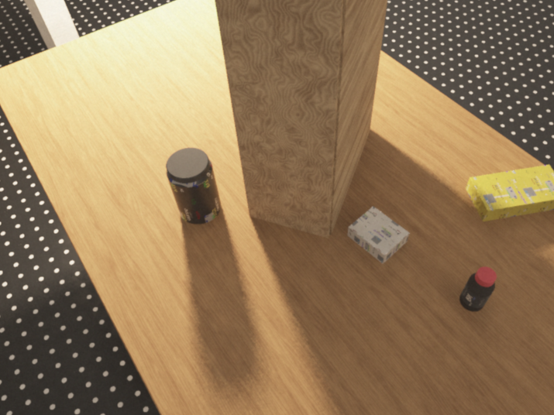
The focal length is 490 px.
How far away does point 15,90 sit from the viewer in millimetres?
1283

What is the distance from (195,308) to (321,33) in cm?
52.1

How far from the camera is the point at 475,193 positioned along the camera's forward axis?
974 millimetres

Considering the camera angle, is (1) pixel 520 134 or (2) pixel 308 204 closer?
(2) pixel 308 204

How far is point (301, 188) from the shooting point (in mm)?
867

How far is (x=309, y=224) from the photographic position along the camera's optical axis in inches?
37.17

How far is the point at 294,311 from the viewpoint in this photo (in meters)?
0.868

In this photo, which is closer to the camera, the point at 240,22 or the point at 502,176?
the point at 240,22

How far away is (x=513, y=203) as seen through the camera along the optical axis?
94.2 centimetres

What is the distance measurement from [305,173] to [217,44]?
0.695m

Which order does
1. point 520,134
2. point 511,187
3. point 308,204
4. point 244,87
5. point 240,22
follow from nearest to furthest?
point 240,22 < point 244,87 < point 308,204 < point 511,187 < point 520,134

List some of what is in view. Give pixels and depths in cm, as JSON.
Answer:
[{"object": "jar", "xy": [194, 185], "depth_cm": 89.5}, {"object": "bottle", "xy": [478, 289], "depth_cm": 79.9}, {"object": "box", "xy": [517, 193], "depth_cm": 95.6}]

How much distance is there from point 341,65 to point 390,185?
43.7 cm

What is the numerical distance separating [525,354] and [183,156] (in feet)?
2.227

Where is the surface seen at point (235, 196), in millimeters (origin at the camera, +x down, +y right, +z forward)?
(-24, -86, 1033)

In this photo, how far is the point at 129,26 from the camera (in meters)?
1.438

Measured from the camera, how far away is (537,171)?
0.986 m

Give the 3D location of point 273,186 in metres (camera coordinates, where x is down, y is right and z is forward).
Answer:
(-0.037, -0.007, 0.894)
